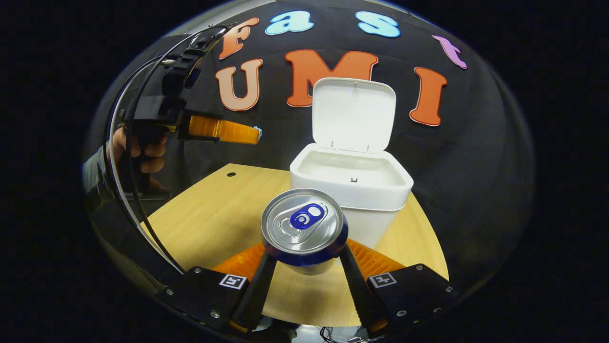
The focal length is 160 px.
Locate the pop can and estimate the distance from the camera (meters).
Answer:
(304,228), 0.098 meters

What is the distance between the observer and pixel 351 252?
11.0 centimetres

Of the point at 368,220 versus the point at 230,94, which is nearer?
the point at 368,220

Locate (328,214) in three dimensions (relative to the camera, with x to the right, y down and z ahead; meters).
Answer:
(0.016, 0.030, 0.103)

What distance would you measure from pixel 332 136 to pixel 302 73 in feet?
1.176

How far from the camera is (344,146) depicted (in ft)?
1.158

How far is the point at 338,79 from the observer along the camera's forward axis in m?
0.260

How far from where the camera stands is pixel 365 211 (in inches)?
8.18

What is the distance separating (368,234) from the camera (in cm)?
23.7

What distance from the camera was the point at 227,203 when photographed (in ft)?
1.744

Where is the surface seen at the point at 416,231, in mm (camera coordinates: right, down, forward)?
(392, 222, 398)

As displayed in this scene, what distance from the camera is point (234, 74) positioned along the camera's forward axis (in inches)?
19.94

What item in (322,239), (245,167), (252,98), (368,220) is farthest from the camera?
(245,167)

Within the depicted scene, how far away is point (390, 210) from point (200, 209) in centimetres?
61.2

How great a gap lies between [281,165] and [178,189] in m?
0.607

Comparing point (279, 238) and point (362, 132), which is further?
point (362, 132)

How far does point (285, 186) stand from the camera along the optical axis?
25.61 inches

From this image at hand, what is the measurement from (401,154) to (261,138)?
0.651 m
